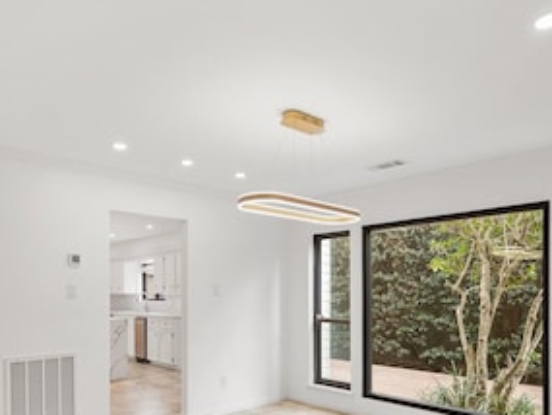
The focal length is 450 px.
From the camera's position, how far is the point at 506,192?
438 cm

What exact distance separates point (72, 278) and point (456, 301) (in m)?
5.69

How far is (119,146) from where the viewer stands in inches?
147

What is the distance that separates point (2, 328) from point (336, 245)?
12.6 feet

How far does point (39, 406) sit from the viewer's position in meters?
3.54

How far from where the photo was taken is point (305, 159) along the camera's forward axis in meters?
4.35

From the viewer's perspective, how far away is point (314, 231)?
5.86 metres

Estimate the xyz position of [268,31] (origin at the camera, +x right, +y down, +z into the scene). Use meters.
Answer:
(-0.06, -0.77, 2.27)

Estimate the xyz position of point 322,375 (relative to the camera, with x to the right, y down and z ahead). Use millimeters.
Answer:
(567, 2183, 5635)

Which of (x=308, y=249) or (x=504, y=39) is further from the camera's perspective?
(x=308, y=249)

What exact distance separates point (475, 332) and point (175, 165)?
502cm

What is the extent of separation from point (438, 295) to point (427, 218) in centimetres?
322

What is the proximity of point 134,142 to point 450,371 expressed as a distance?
240 inches

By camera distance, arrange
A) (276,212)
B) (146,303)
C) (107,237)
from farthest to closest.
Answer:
1. (146,303)
2. (107,237)
3. (276,212)

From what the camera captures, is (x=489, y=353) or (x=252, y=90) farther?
(x=489, y=353)

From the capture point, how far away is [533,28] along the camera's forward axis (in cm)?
236

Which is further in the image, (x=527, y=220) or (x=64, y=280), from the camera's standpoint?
(x=527, y=220)

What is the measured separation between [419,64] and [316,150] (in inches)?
59.4

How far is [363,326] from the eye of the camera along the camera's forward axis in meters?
5.14

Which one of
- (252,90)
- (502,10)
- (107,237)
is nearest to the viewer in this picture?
(502,10)

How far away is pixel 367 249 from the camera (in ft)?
17.7

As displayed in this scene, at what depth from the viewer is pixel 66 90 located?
2738 mm

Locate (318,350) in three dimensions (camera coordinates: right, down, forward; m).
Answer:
(0.52, 1.87, 5.69)
